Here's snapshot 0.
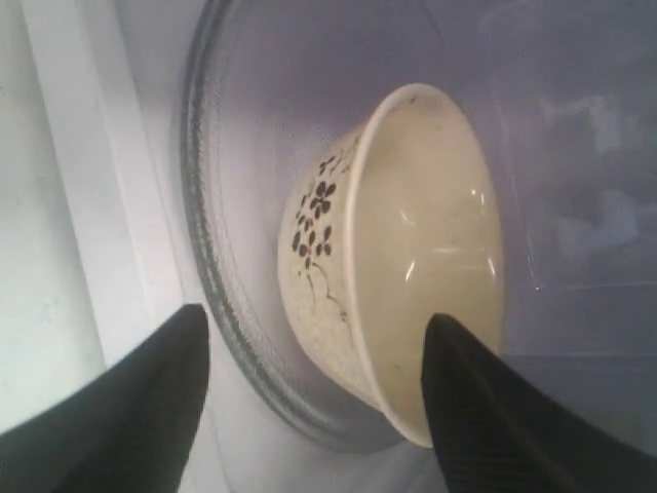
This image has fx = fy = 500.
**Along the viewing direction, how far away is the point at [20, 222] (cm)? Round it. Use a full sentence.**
The point at [20, 222] appears at a camera distance of 17 centimeters.

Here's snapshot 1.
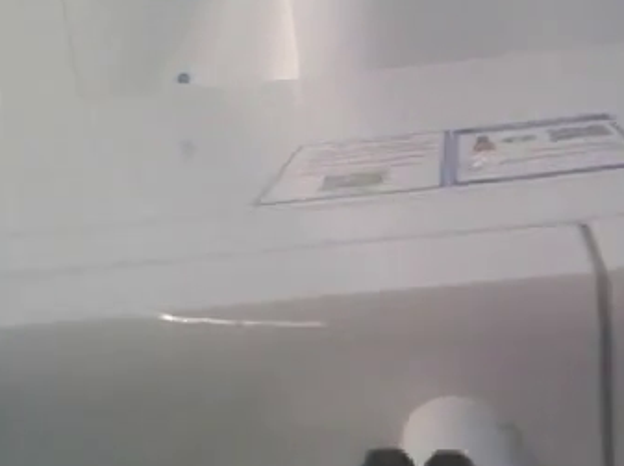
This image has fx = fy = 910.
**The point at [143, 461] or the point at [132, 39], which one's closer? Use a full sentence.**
Of the point at [132, 39] and the point at [143, 461], the camera is closer to the point at [143, 461].

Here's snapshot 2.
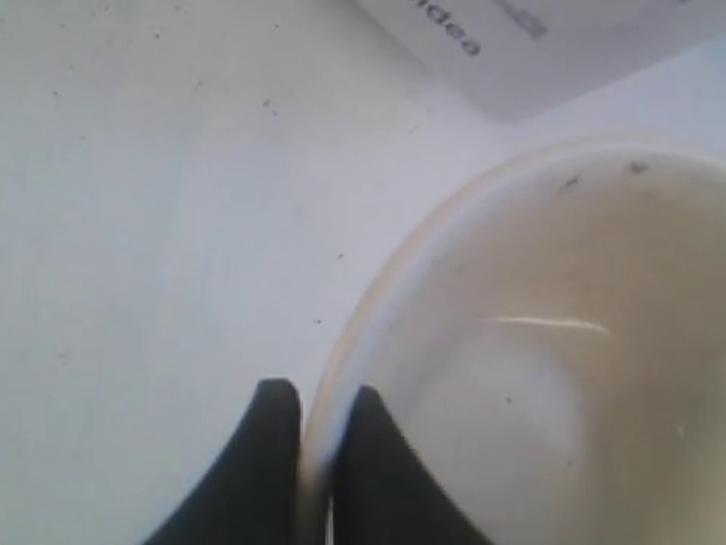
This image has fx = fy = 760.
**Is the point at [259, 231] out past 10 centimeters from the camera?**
yes

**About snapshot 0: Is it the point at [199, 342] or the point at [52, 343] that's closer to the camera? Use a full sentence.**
Comparing how far the point at [199, 342] and the point at [52, 343] are from the camera, the nearer is the point at [199, 342].

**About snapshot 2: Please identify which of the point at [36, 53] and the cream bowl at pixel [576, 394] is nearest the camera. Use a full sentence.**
Between the cream bowl at pixel [576, 394] and the point at [36, 53], the nearer to the camera turns out to be the cream bowl at pixel [576, 394].

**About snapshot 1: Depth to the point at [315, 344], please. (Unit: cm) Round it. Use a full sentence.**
The distance from the camera to the point at [315, 344] is 16 centimeters.

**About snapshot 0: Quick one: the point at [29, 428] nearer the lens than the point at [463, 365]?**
yes

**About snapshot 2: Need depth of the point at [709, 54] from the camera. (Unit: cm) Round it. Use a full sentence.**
The range from the camera to the point at [709, 54] is 29 centimeters.

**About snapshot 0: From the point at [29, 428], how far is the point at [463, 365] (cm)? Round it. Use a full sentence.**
Measured in 3D, the distance from the point at [29, 428] to the point at [463, 365] is 8 centimeters.

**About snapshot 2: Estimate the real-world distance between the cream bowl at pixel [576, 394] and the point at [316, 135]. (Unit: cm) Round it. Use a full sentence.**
The distance of the cream bowl at pixel [576, 394] from the point at [316, 135] is about 11 centimeters.

